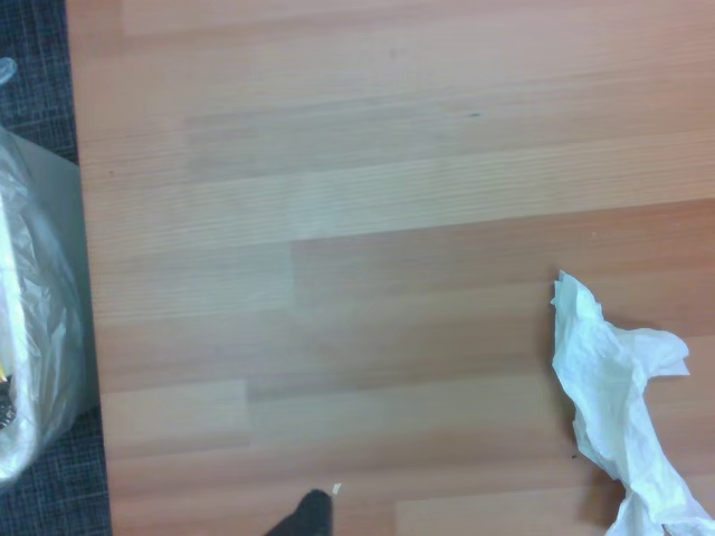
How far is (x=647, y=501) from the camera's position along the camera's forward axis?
14.87 inches

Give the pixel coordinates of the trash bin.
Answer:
(34, 336)

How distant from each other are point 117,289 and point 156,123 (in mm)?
103

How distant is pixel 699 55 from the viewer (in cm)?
40.5

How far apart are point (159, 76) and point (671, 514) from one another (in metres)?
0.390

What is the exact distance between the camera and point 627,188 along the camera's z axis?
0.403 m

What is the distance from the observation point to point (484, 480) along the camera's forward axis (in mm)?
404

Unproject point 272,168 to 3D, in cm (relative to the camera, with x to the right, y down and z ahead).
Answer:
(-5.7, -6.3, 40.3)

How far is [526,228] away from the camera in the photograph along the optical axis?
0.403 m

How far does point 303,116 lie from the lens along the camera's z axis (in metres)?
0.404

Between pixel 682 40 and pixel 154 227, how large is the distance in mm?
336

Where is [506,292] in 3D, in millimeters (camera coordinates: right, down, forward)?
(84, 12, 403)

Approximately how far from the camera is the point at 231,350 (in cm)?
40.3

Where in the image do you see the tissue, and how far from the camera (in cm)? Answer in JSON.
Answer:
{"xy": [620, 403], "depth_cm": 37.9}

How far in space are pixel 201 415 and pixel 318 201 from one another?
147 millimetres

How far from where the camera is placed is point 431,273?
403 mm
